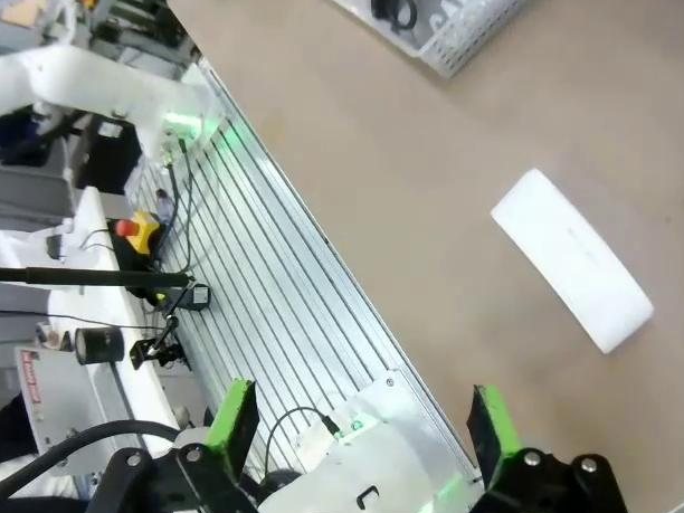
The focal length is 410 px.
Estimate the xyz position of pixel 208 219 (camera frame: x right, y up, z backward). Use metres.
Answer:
(-0.302, 0.085, -0.888)

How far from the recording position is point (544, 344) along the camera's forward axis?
0.32 metres

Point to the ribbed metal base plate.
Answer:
[273, 282]

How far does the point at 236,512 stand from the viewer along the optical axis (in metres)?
0.07

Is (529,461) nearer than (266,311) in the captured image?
Yes

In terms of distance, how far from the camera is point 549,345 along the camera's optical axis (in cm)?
31.3

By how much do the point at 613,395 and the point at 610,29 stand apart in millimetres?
312

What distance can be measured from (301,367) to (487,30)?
601mm

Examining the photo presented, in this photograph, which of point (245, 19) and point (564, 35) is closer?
point (564, 35)

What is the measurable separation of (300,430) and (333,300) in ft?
0.89

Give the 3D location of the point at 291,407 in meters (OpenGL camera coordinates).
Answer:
(-0.095, -0.284, -0.730)

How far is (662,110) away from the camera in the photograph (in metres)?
0.24

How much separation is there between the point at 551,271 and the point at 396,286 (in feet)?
0.53

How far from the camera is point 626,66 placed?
0.835ft

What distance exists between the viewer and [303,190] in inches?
19.72

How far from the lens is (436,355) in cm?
38.4

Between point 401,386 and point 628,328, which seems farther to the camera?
point 401,386

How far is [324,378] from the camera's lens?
67.2 cm
